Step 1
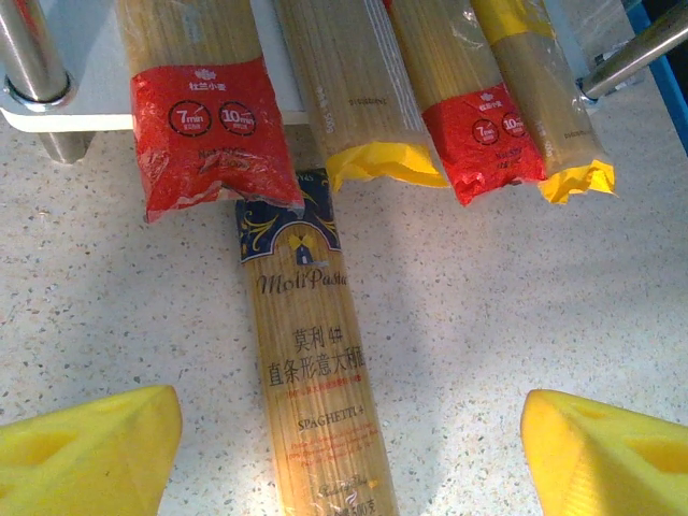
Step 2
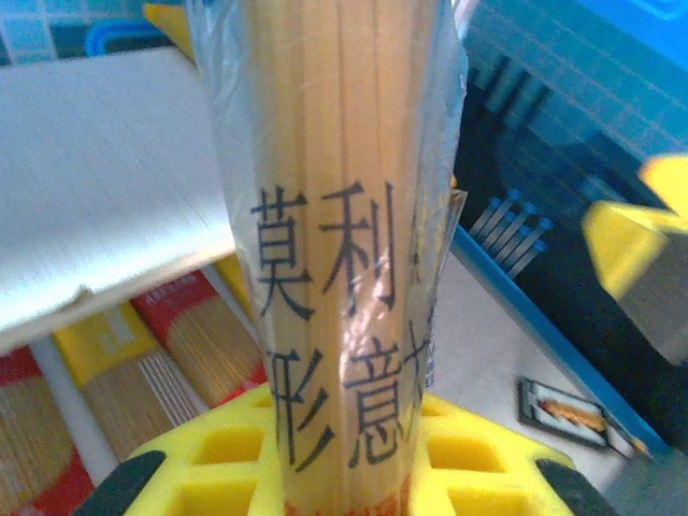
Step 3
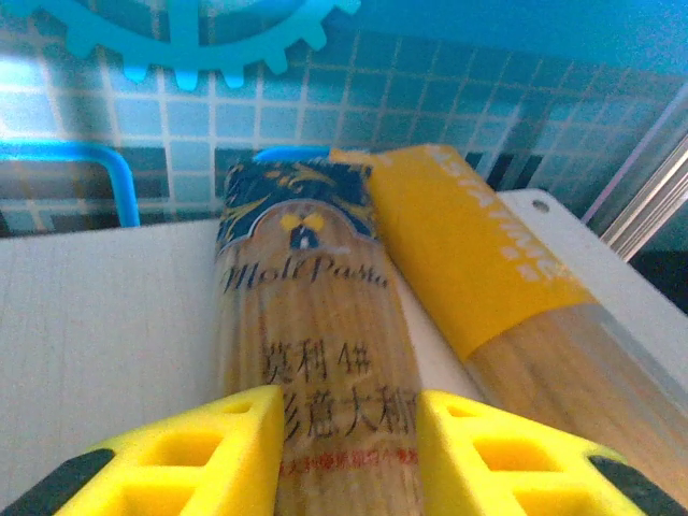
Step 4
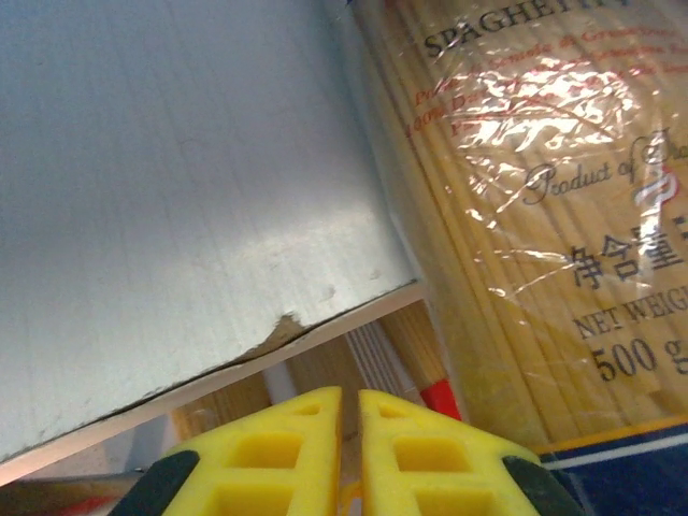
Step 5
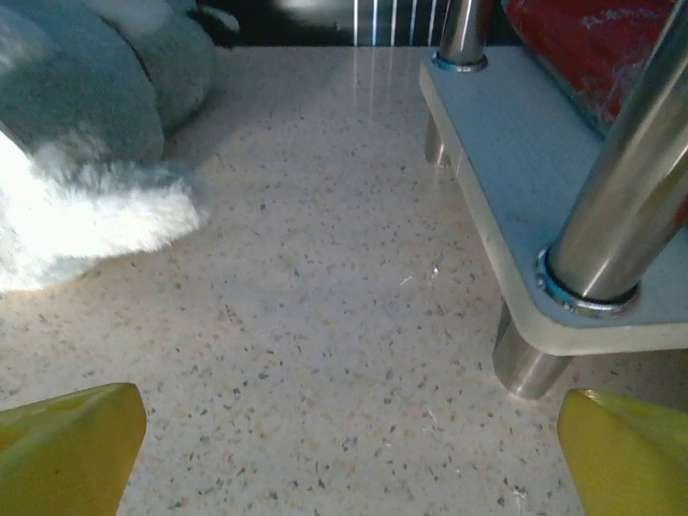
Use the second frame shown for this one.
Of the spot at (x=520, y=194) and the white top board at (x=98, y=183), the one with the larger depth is the spot at (x=520, y=194).
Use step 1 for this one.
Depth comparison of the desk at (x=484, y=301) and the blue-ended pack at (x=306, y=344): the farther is the desk.
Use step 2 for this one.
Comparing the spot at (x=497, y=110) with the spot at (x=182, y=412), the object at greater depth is the spot at (x=497, y=110).
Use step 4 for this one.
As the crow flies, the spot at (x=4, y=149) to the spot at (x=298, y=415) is 111 millimetres.
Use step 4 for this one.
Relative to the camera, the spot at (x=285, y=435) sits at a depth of 70 millimetres.
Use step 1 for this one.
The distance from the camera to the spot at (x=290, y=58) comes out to 283 millimetres.
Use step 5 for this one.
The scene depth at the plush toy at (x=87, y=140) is 172 millimetres.
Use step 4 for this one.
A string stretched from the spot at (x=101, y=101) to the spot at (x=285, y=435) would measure 111 millimetres.
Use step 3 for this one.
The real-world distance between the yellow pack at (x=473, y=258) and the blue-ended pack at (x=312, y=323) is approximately 88 millimetres.
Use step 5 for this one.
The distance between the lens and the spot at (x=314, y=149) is 293 millimetres.
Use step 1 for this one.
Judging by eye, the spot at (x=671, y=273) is 494 millimetres from the camera.
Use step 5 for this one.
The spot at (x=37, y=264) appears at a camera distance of 185 millimetres.
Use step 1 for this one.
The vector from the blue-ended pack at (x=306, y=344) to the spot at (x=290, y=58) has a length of 192 millimetres.
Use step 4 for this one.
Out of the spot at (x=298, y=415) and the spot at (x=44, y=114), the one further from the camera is the spot at (x=44, y=114).
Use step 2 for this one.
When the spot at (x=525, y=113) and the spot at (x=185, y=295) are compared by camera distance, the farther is the spot at (x=525, y=113).
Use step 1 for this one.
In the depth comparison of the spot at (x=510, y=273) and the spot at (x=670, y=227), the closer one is the spot at (x=510, y=273).
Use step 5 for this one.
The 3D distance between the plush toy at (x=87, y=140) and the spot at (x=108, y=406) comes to 134 millimetres.
